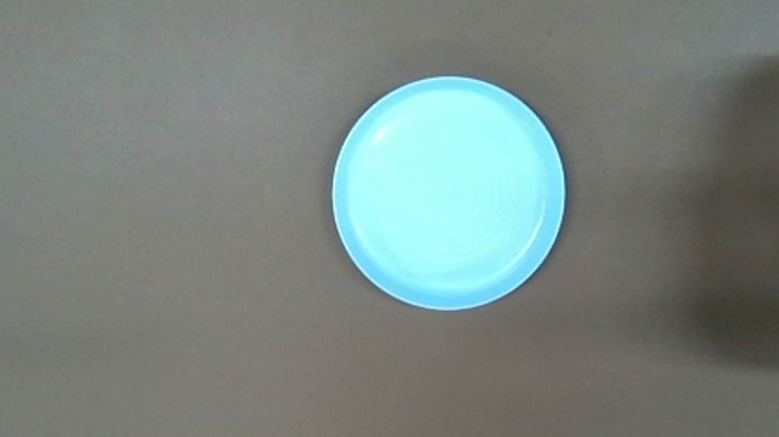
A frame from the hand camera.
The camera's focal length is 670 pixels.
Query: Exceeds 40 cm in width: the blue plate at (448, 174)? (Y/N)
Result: N
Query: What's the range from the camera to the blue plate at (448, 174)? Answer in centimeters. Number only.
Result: 54.2
